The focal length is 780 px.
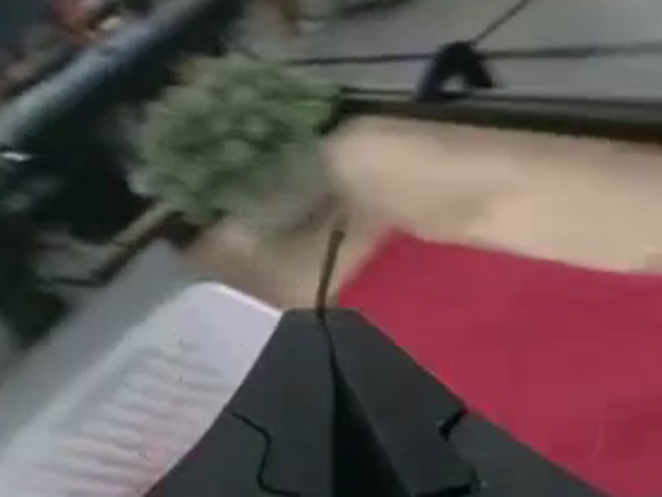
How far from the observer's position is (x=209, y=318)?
0.396 m

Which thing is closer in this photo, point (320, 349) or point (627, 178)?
point (320, 349)

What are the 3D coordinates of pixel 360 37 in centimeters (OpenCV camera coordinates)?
(15.9, -117.3, 431.6)

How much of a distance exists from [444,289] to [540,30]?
2.895 metres

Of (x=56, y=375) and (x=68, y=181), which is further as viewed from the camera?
(x=68, y=181)

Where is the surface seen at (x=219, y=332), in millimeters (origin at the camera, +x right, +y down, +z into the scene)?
(-58, 43, 399)

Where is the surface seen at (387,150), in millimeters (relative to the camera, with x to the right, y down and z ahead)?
(45, -81, 645)

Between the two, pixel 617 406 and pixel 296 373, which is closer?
pixel 296 373

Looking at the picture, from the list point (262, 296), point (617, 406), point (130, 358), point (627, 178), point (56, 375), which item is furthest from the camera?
point (56, 375)

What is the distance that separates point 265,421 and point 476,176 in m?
0.471

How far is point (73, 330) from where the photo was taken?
2.163ft

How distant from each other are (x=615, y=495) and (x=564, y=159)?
248 mm

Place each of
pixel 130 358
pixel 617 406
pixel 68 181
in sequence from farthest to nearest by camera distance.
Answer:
pixel 68 181 > pixel 130 358 > pixel 617 406

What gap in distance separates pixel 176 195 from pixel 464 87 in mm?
251

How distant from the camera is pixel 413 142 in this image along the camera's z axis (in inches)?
24.58

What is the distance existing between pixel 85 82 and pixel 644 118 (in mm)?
810

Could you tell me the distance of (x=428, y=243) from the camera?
471mm

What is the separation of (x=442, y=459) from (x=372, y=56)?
399.9 cm

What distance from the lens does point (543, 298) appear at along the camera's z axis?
38.8 centimetres

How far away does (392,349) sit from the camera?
9.3cm

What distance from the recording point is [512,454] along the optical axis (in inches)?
2.69

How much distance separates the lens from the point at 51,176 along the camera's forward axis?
104.2 centimetres

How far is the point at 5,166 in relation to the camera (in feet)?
3.292
